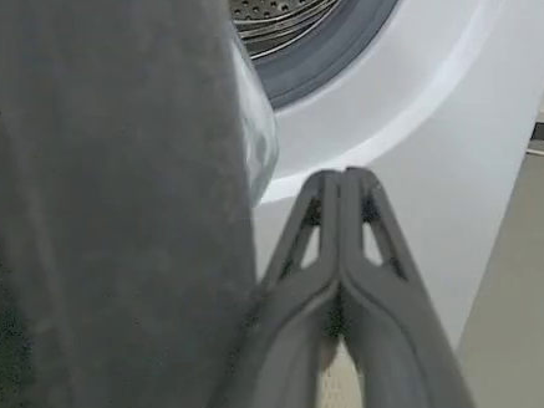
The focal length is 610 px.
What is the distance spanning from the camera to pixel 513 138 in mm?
509

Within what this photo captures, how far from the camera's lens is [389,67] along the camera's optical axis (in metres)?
0.490

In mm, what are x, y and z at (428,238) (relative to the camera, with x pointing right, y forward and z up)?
(151, 577, -34)

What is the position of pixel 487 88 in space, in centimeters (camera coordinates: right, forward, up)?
(17.8, 48.1, 9.5)

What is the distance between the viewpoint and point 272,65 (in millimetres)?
502

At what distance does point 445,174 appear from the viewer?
533 mm

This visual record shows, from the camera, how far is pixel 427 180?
53.6 centimetres

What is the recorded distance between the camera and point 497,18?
0.444 meters

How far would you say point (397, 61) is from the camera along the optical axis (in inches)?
19.14

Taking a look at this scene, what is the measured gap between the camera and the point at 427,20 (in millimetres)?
465

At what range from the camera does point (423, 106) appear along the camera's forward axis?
1.638ft
